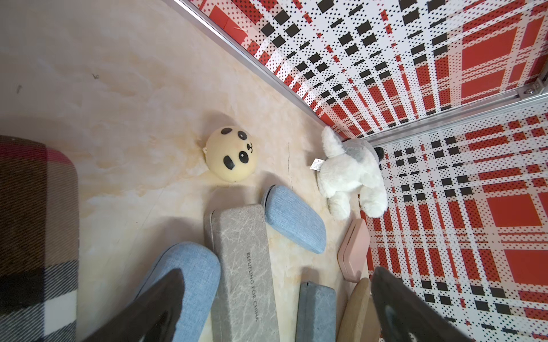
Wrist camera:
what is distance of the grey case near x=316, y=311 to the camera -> ~29 centimetres
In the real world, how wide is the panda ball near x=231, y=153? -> ~6 centimetres
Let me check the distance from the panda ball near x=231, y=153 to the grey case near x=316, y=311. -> ~25 centimetres
